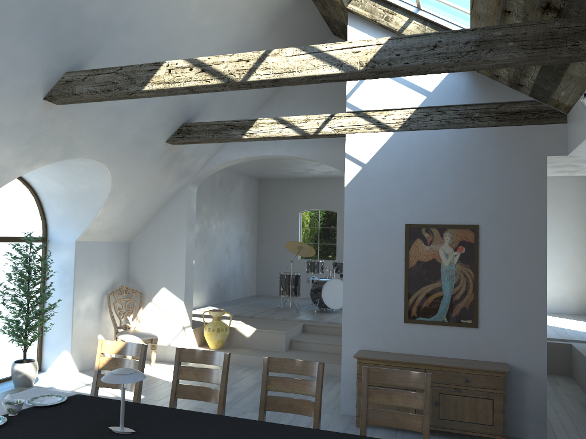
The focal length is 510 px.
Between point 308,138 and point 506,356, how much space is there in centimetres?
317

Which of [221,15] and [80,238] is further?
[80,238]

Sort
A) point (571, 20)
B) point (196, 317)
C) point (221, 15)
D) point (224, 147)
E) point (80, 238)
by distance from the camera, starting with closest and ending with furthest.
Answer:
point (571, 20) → point (221, 15) → point (80, 238) → point (224, 147) → point (196, 317)

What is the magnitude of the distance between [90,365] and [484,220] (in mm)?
5644

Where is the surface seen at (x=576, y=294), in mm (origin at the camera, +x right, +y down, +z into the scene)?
(5892, 1564, 10545)

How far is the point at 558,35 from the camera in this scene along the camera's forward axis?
324 centimetres

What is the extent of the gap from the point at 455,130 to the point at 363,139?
978mm

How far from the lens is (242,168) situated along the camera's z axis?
11032 millimetres

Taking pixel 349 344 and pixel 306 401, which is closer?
pixel 306 401

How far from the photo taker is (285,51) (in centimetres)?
384

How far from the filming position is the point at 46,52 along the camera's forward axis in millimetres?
4222

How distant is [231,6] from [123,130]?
1.81m

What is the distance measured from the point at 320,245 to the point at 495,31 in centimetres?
934

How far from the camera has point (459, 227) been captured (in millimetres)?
5232

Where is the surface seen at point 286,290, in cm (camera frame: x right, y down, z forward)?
(-13, 141, 1014)

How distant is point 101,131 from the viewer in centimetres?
548

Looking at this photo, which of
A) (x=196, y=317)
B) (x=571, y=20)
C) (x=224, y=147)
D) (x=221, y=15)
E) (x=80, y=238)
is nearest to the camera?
(x=571, y=20)

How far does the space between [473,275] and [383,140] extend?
1.71 m

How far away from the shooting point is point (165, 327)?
7761mm

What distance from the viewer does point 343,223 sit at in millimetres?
12221

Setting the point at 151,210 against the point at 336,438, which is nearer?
the point at 336,438

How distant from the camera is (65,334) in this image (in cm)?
691

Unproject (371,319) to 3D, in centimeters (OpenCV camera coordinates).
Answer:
(85, 109, 549)
